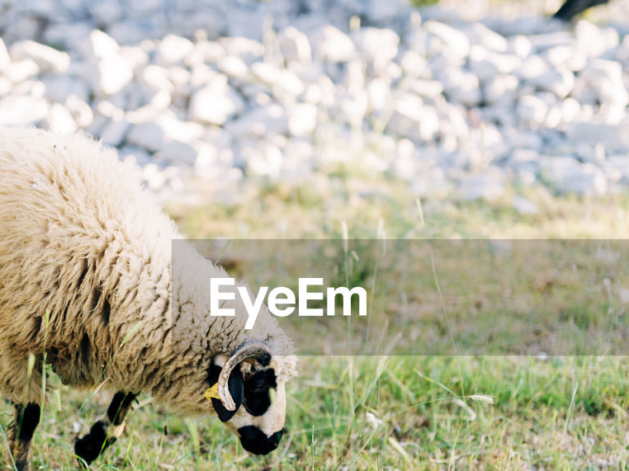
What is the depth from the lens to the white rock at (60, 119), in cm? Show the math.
Edge pixels: (43, 125), (77, 125)
True span parallel to the image plane ≈ 28.7 cm
Span in pixels = 77 - 43 = 34 px
Focal length ≈ 740 px
Depth = focal length × true span / span in pixels = 740 × 28.7 / 34 = 624.6 cm
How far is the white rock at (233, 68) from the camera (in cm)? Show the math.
Edge pixels: (218, 68), (248, 68)
True span parallel to the image plane ≈ 30.8 cm
Span in pixels = 248 - 218 = 30 px
Depth = focal length × true span / span in pixels = 740 × 30.8 / 30 = 759.7 cm
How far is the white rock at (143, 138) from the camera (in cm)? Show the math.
Edge pixels: (125, 137), (166, 137)
True span parallel to the image plane ≈ 37.2 cm
Span in pixels = 166 - 125 = 41 px
Depth = focal length × true span / span in pixels = 740 × 37.2 / 41 = 671.4 cm
